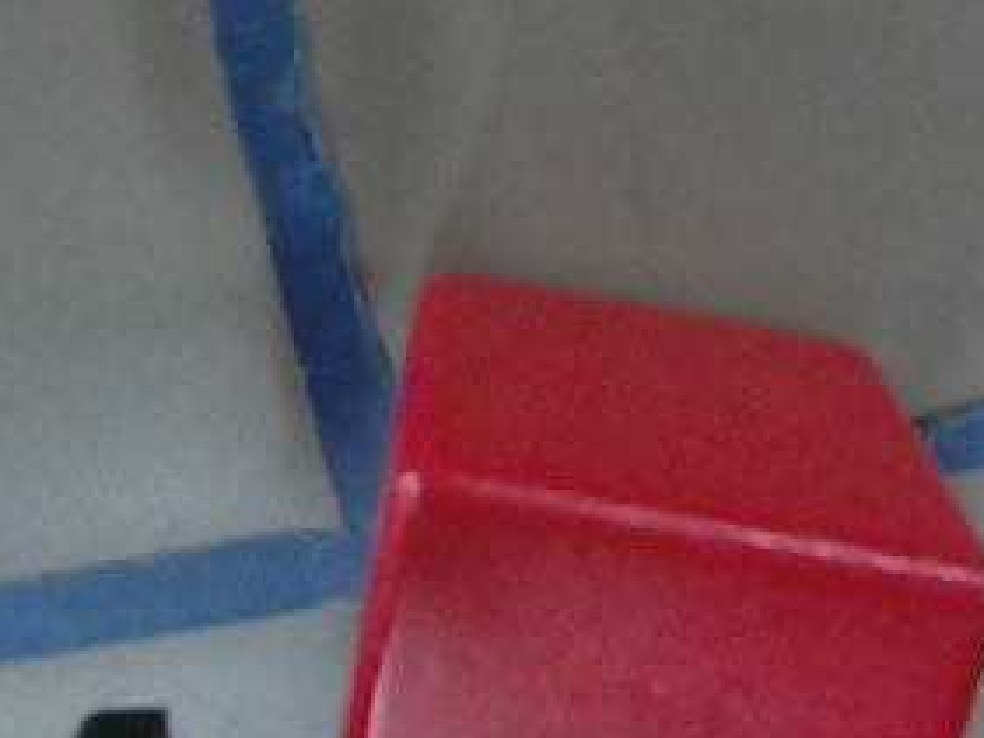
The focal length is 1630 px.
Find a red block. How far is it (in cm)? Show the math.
Location: (646, 669)
Opposite edges: (361, 623), (964, 729)
Span in pixels = √((964 - 361)² + (729 - 623)²) = 612 px
Real span ≈ 4.9 cm
Depth = focal length × real span / span in pixels = 1630 × 4.9 / 612 = 13.1 cm
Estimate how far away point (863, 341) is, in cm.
17.5
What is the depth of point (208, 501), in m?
0.180
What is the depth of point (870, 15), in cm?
16.5
